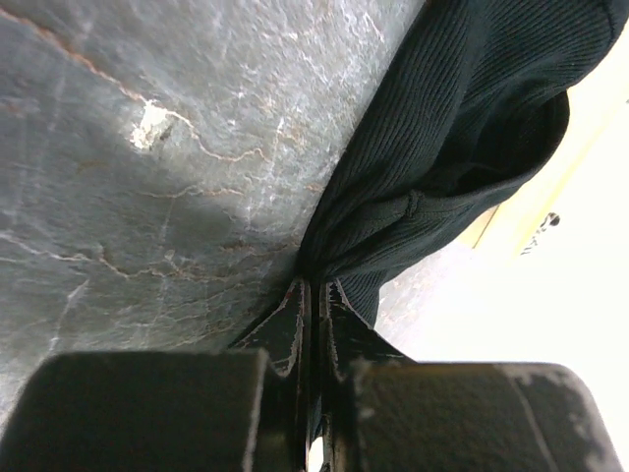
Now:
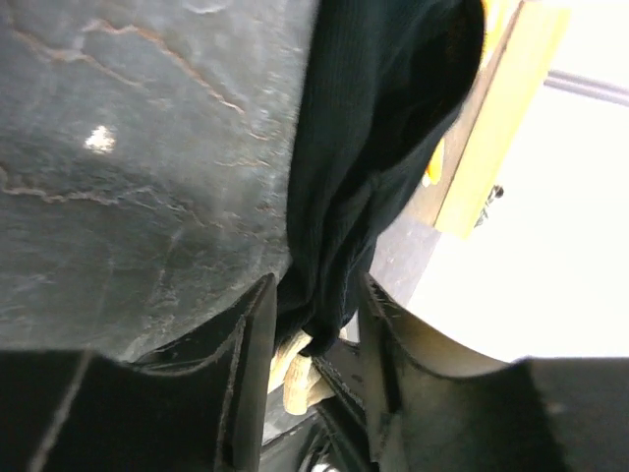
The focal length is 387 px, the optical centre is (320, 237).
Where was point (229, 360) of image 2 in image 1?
on the gripper
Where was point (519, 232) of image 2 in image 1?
[569, 264]
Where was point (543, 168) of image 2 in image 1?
[609, 196]
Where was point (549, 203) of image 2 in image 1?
[610, 236]
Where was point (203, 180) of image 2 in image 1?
[122, 217]
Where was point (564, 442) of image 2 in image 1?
on the gripper
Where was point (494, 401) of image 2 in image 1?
on the gripper
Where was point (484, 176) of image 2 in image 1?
[538, 201]
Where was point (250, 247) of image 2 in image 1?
[213, 293]
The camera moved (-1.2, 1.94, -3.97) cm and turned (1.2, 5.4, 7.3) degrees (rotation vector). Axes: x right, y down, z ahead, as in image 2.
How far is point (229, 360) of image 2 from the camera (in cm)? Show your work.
In image 1: it moves with the camera, so can't triangulate
Depth by eye ≈ 7.5 cm
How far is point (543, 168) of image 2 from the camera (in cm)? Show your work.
In image 1: (609, 196)
Lens distortion: small
With the camera's turn undone = (609, 196) rotated by (-1.2, -5.4, -7.3) degrees = (549, 175)
Parallax in y = 175 − 168 = 7 px, too small to triangulate
Depth by eye ≈ 77.2 cm
